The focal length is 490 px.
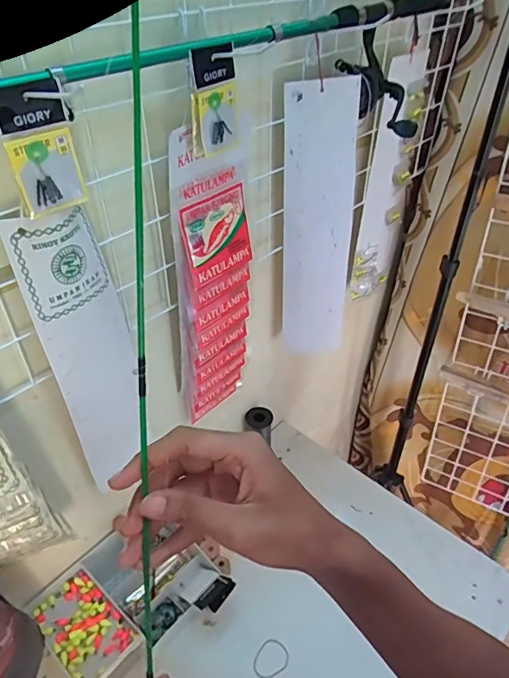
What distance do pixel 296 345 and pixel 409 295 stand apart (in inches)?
14.22

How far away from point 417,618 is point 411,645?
24 mm

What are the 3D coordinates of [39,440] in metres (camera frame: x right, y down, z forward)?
(-0.241, 0.114, 0.548)

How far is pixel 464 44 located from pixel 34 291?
77.8 cm

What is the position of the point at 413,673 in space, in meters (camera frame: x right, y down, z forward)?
(0.111, 0.234, 0.342)

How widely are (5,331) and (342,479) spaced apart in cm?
64.3

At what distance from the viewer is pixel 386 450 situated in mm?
1267

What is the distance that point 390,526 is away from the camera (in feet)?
2.682

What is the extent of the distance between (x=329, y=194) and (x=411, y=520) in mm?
547

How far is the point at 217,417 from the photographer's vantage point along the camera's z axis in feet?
2.602

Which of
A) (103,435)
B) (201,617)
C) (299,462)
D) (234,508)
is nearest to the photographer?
(234,508)

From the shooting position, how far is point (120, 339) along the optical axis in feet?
1.771

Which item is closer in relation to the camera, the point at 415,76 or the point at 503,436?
the point at 415,76

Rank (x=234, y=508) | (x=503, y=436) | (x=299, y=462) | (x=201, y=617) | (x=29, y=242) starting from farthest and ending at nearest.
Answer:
(x=503, y=436)
(x=299, y=462)
(x=201, y=617)
(x=29, y=242)
(x=234, y=508)

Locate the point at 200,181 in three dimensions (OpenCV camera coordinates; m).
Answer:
(-0.058, -0.170, 0.530)

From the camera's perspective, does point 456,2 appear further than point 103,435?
Yes

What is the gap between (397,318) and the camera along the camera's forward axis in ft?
3.542

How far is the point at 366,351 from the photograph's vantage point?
1203 mm

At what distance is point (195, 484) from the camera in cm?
32.4

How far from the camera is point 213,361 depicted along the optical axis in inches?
26.78

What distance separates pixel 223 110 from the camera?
1.576ft

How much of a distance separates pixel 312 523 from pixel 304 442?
2.181ft

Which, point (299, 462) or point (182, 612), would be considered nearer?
point (182, 612)
